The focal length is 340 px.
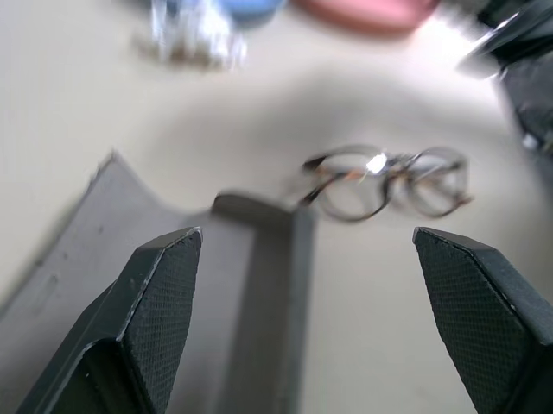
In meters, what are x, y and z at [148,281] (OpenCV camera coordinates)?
(-0.025, 0.014, 0.066)

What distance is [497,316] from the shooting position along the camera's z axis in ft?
0.210

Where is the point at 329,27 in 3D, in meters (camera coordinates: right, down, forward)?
(0.062, -0.212, 0.391)

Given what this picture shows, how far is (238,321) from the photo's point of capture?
0.530 feet

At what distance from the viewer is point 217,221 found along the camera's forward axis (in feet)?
0.637

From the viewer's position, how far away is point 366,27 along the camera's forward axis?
15.68 inches

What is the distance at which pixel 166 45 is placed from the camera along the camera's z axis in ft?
0.926

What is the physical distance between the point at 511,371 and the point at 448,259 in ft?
0.096

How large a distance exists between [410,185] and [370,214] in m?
0.048

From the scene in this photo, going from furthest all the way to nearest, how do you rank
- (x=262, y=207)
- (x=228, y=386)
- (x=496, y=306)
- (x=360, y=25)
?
(x=360, y=25), (x=262, y=207), (x=228, y=386), (x=496, y=306)

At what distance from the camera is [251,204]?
0.181 m

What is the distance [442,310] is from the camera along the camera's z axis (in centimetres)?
8.6

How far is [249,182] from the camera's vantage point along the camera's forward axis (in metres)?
0.219

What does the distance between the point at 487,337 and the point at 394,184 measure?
18.8 cm

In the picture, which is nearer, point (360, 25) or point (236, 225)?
point (236, 225)

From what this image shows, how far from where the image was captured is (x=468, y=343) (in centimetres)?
7.3

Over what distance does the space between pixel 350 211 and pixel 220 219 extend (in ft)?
0.274

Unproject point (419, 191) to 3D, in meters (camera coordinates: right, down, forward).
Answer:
(0.103, -0.013, 0.245)

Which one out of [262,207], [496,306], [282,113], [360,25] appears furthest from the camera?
[360,25]

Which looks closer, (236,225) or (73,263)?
(73,263)

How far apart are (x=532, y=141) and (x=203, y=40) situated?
0.320 meters

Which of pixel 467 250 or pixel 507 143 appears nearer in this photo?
pixel 467 250

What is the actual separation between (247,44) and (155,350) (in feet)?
1.070
